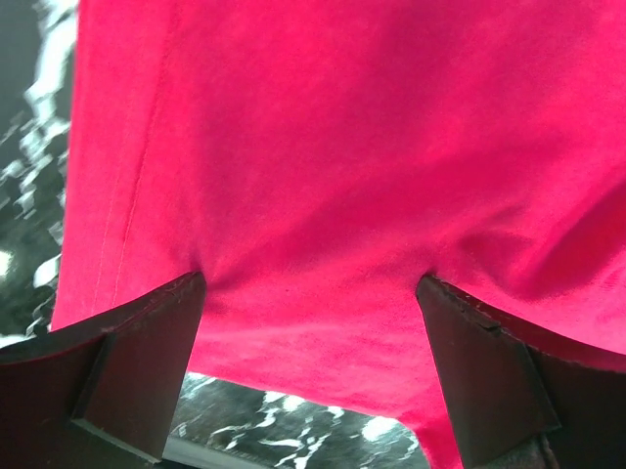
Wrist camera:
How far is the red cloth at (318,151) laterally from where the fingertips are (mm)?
Right: 3 millimetres
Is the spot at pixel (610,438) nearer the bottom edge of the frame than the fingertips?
Yes
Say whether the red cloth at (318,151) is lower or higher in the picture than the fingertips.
Higher
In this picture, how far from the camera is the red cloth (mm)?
123 millimetres
